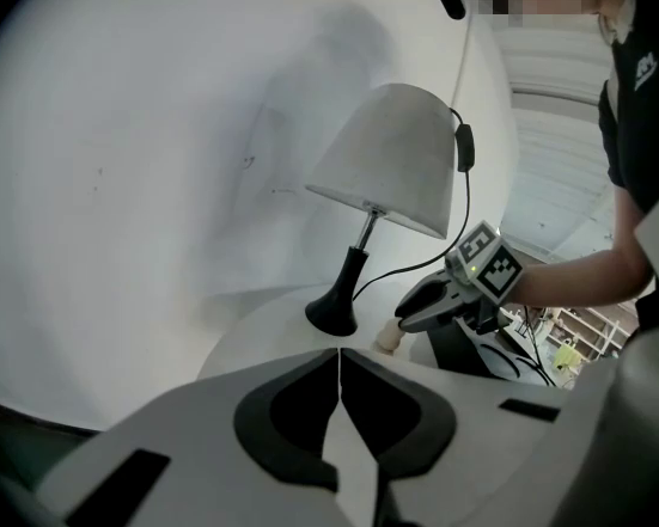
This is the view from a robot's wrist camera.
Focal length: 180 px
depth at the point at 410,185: 6.1 in.
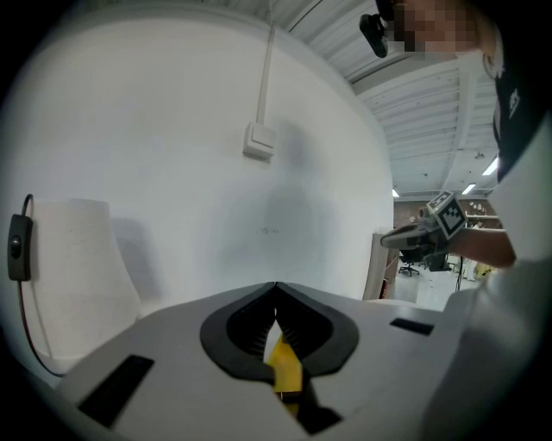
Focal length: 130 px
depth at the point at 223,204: 13.0 in.
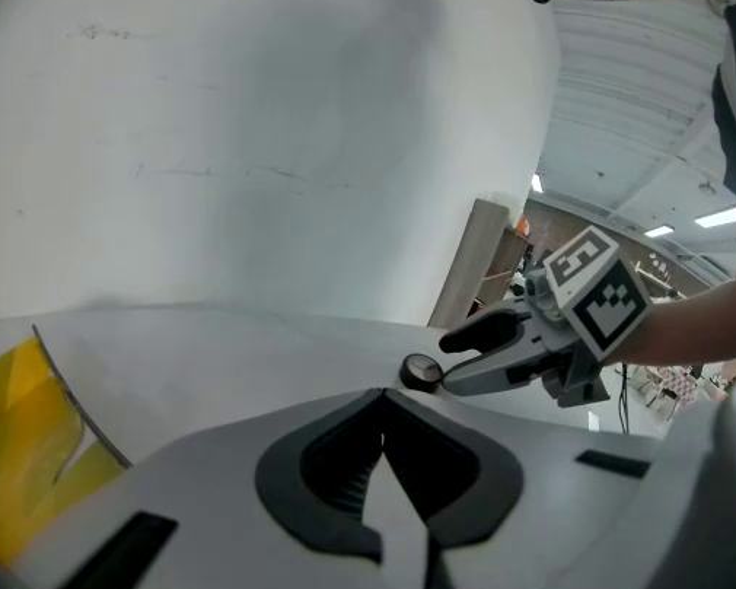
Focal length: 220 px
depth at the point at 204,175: 8.4 in.
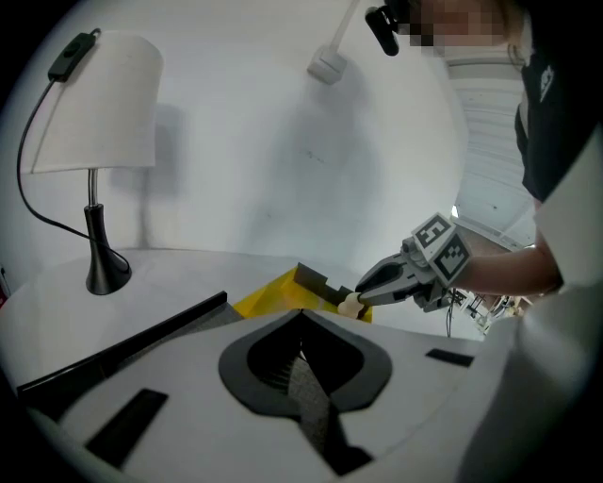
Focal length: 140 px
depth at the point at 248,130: 10.7 in.
